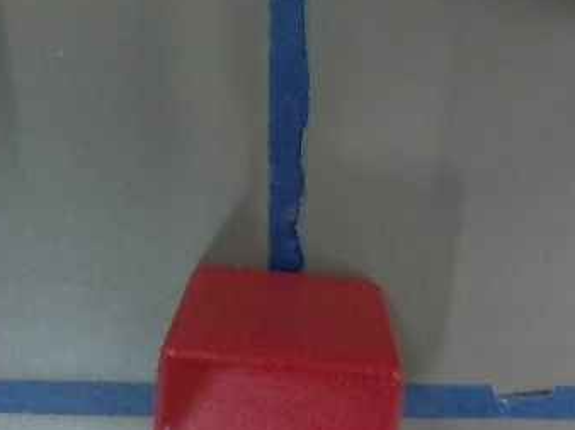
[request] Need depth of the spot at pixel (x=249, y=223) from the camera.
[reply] 19.9 centimetres
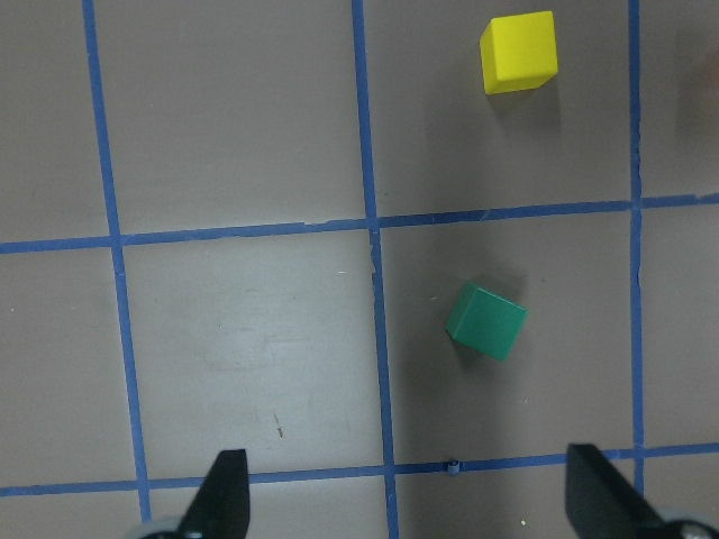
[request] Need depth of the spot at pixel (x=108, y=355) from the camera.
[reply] 49.4 centimetres
